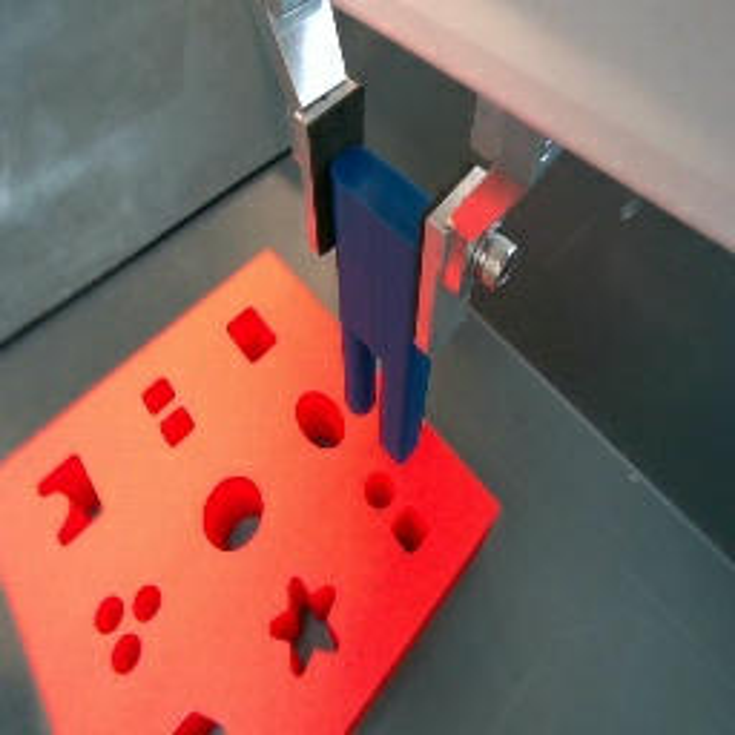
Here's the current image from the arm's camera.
Could you check if the spot at (687, 684) is closer to the camera than 20 in? Reply YES or NO.
YES
is the spot at (607, 328) closer than 5.8 in to the camera
Reply YES or NO.
NO
which one closer to camera, the spot at (348, 113) or the spot at (604, 81)?
That's the spot at (604, 81).
